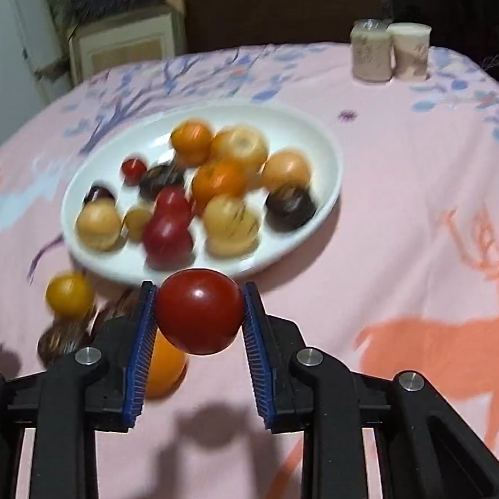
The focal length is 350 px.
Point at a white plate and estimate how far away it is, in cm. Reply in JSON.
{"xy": [286, 128], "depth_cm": 34.7}
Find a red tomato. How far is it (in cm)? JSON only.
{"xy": [199, 309], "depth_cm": 10.4}
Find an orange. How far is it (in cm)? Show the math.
Pixel: (215, 178)
Opposite edges: (191, 192), (244, 171)
Span in pixels = √((244 − 191)² + (192 − 171)²) = 57 px
Real span ≈ 4.5 cm
Depth = focal length × real span ÷ span in pixels = 350 × 4.5 ÷ 57 = 27.6 cm
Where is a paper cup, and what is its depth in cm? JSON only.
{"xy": [410, 39], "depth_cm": 40.0}
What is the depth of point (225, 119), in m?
0.390
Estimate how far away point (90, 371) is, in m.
0.071
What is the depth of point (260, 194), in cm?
30.0
